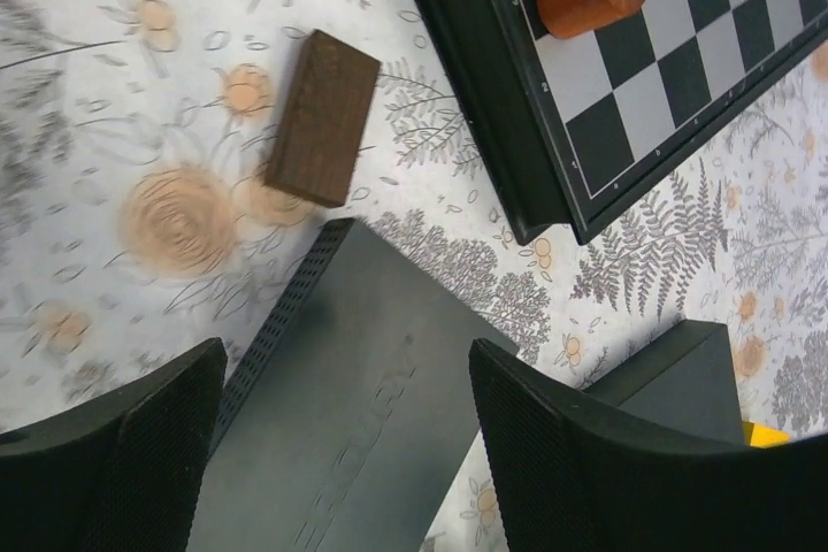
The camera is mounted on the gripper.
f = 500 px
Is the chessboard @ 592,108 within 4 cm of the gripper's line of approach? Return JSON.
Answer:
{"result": false}
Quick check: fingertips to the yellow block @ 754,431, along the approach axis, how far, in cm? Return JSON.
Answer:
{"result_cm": 4.9}
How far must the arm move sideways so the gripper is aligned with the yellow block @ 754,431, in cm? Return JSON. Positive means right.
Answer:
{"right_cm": 26.2}
